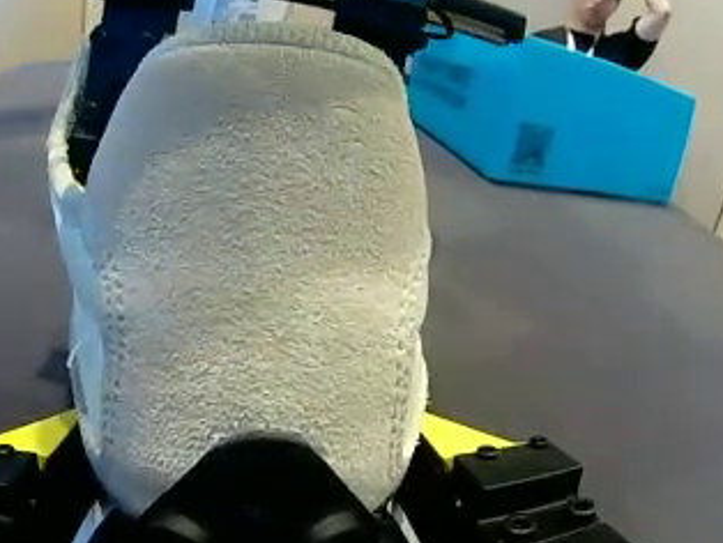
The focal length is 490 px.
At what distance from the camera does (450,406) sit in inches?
7.18

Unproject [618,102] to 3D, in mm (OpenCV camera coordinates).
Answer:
(279, -165, 437)

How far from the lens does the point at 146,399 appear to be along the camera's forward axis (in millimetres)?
74

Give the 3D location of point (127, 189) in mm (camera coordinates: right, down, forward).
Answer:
(-39, -14, 74)

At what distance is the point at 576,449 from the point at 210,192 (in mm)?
170

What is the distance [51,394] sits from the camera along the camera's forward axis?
0.454ft

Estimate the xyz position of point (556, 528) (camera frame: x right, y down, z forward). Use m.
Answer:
(0.038, 0.047, 0.076)

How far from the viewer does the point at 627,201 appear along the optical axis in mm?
503

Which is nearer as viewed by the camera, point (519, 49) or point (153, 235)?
point (153, 235)

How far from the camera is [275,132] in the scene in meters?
0.078

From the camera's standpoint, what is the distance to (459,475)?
8.9cm

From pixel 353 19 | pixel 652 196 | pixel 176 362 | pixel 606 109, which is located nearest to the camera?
pixel 176 362

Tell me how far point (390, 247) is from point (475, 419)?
0.385 feet

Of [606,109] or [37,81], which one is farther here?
[37,81]

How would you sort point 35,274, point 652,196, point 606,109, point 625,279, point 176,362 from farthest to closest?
point 652,196 → point 606,109 → point 625,279 → point 35,274 → point 176,362

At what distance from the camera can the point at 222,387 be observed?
75mm

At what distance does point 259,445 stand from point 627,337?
248 millimetres

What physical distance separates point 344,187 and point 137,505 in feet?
0.222

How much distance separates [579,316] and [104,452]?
0.254 m

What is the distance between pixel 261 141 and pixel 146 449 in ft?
0.185

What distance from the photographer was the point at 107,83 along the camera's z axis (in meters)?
0.108

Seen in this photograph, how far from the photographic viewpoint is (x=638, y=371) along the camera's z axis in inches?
8.78

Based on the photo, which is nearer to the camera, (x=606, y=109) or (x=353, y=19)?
(x=353, y=19)
